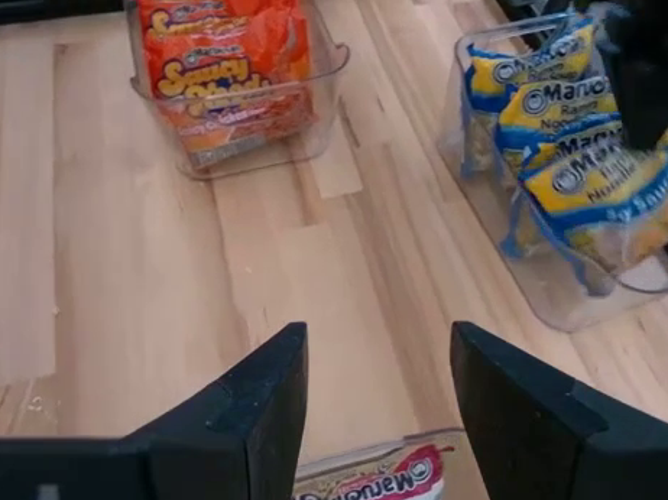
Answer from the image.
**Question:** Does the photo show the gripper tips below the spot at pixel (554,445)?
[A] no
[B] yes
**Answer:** A

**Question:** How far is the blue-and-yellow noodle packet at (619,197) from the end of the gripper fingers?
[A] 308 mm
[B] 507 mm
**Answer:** A

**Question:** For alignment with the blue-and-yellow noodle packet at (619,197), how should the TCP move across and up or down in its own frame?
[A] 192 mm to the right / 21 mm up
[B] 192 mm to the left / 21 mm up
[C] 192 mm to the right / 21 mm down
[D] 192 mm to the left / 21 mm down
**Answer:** C

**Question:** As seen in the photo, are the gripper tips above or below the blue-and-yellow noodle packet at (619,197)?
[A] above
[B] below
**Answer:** B

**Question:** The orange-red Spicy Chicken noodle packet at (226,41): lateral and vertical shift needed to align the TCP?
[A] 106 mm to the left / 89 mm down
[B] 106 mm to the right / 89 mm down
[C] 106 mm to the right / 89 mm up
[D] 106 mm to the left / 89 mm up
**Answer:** D

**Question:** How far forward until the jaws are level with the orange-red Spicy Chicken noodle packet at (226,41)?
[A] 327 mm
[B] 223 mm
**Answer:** A

